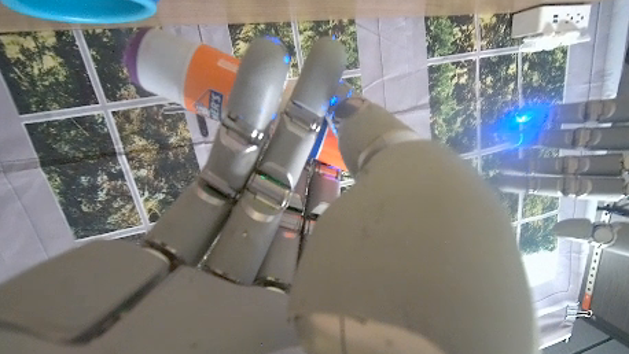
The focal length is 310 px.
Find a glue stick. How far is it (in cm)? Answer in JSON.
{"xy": [187, 72], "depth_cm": 11.5}
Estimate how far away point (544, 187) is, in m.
0.285
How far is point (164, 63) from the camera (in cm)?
11.4
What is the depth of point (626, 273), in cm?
164.5
